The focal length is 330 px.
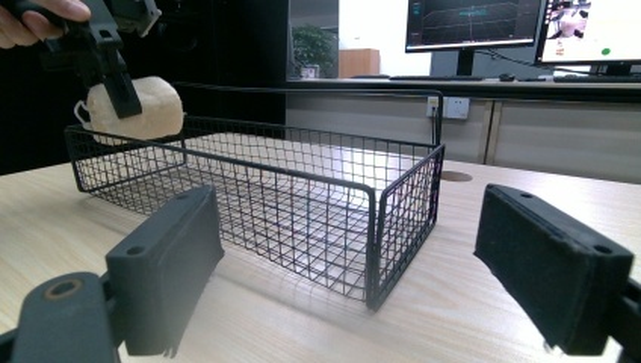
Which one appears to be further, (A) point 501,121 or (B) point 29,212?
(A) point 501,121

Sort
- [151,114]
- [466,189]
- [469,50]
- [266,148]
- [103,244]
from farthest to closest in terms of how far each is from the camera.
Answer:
[469,50], [266,148], [466,189], [151,114], [103,244]

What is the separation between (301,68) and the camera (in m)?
1.634

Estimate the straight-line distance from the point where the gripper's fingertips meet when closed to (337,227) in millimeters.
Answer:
190

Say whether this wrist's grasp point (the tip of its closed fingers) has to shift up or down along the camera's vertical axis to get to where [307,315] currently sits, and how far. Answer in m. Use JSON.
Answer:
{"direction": "down", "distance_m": 0.074}

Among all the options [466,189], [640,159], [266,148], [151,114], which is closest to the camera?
[151,114]

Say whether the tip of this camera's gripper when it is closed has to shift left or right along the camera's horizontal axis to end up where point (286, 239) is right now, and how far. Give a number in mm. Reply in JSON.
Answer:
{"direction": "left", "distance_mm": 38}

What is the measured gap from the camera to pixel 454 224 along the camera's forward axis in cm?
31.5

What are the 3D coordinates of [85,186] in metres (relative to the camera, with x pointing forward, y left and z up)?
(0.407, 0.293, -0.007)

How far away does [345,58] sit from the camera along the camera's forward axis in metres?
1.601

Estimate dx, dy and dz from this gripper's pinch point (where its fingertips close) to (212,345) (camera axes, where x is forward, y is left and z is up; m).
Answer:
(0.062, 0.066, -0.081)

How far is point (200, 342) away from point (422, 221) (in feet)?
0.665

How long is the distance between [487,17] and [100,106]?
1.095 meters

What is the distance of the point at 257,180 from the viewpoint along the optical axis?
1.461 feet

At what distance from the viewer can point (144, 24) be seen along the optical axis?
360 millimetres

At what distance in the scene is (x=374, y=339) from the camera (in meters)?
0.178

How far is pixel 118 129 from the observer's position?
12.81 inches

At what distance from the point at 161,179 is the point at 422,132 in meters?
0.863

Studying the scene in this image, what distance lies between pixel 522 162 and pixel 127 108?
97.4cm

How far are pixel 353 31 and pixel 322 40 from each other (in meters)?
0.164

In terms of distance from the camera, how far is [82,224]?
0.314m

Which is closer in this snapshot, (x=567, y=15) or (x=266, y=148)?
(x=266, y=148)

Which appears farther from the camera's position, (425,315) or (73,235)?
(73,235)

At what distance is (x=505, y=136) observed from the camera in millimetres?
936

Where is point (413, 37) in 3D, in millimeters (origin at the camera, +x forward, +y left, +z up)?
(1153, -329, 507)

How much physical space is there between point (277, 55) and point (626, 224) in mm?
1385

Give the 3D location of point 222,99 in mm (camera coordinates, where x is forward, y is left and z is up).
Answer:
(1387, 410, 347)
